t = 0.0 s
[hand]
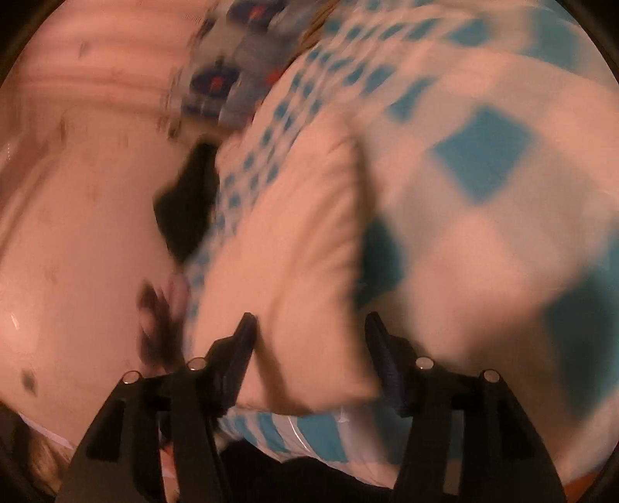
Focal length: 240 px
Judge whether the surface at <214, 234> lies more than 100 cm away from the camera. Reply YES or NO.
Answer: NO
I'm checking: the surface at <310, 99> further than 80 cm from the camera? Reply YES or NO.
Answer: NO
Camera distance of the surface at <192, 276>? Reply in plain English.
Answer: The distance from the camera to the surface at <192, 276> is 76.4 cm.
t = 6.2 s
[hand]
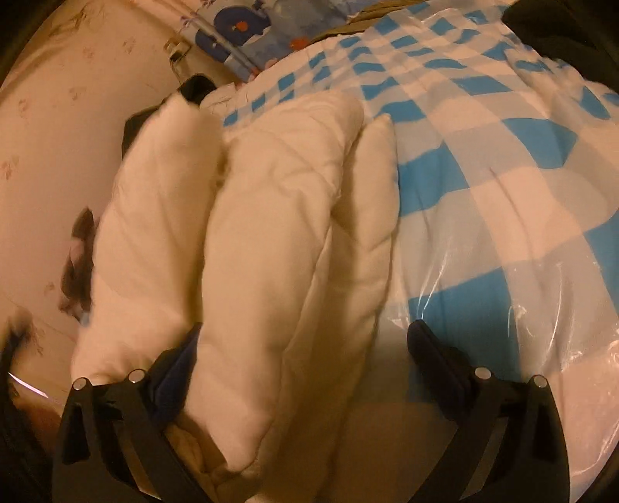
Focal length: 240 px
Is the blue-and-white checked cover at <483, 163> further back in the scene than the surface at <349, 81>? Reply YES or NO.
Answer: NO
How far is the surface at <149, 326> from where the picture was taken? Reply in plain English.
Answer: From the lens, the surface at <149, 326> is about 8.6 cm away.
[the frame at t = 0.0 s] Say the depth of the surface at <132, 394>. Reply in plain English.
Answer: The surface at <132, 394> appears at a camera distance of 5.4 cm.
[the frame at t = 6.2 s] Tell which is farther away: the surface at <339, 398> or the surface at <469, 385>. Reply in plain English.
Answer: For the surface at <339, 398> versus the surface at <469, 385>, the deeper object is the surface at <339, 398>.
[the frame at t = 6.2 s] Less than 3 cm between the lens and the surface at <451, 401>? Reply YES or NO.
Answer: NO
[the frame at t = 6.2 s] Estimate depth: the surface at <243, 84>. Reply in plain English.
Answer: Judging by eye, the surface at <243, 84> is 78.1 cm from the camera.
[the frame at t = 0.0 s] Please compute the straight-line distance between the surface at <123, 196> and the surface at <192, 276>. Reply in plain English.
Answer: distance from the surface at <123, 196> to the surface at <192, 276> is roughly 80.3 cm
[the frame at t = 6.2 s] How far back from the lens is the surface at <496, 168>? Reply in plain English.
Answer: The surface at <496, 168> has a depth from the camera of 12.2 cm.
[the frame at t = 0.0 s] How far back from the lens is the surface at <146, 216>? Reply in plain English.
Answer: From the lens, the surface at <146, 216> is about 104.5 cm away.
